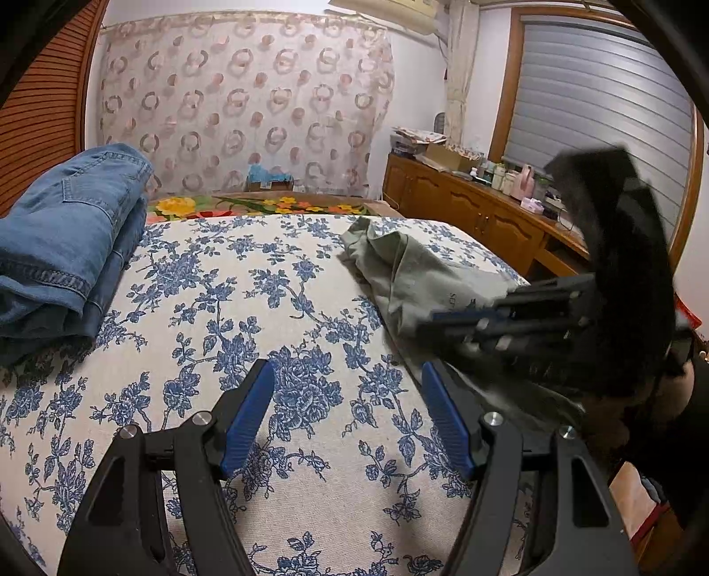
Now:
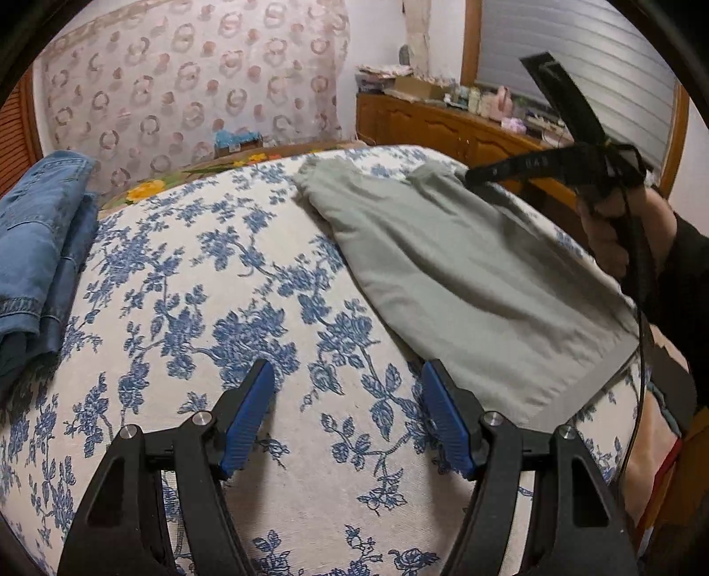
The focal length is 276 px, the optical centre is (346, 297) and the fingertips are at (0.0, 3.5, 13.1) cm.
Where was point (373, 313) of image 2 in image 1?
[404, 368]
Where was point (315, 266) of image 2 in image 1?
[357, 322]
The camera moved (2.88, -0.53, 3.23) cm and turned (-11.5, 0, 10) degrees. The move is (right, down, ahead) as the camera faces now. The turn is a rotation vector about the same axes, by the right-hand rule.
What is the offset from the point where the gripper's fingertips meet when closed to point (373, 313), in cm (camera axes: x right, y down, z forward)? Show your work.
In image 1: (404, 368)
Lens distortion: small
Corrected for the turn = (404, 368) rotated by (11.5, 0, -10) degrees = (409, 301)
Disparity in x = 409 - 373 = 36 px
Pixels from centre = 409 - 346 = 63 px
Depth = (focal length * move right - pixels from centre * move ahead) / disparity = (276 * 2.88 - 63 * 3.23) / 36 = (794.88 - 203.49) / 36 = 591.39 / 36 = 16.4 cm
Right of the camera = (x - centre x) * depth / focal length = (373 - 346) * 16.4 / 276 = 1.6 cm
Down from the camera = (y - centre y) * depth / focal length = (313 - 297) * 16.4 / 276 = 1.0 cm
Offset = (right, down, depth) - fingertips = (1.6, 1.0, 16.4) - (0.0, 3.5, 13.1) = (1.6, -2.5, 3.3) cm
Is that point where the fingertips would close? no
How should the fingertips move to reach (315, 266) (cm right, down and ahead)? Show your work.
In image 1: (357, 322)
Lens distortion: small
Corrected for the turn = (357, 322) rotated by (11.5, 0, -10) degrees = (356, 264)
Disparity in x = 356 - 315 = 41 px
Pixels from centre = 356 - 346 = 10 px
Depth = (focal length * move right - pixels from centre * move ahead) / disparity = (276 * 2.88 - 10 * 3.23) / 41 = (794.88 - 32.3) / 41 = 762.58 / 41 = 18.6 cm
Right of the camera = (x - centre x) * depth / focal length = (315 - 346) * 18.6 / 276 = -2.1 cm
Down from the camera = (y - centre y) * depth / focal length = (266 - 297) * 18.6 / 276 = -2.1 cm
Offset = (right, down, depth) - fingertips = (-2.1, -2.1, 18.6) - (0.0, 3.5, 13.1) = (-2.1, -5.6, 5.5) cm
Is that point where the fingertips would close? no
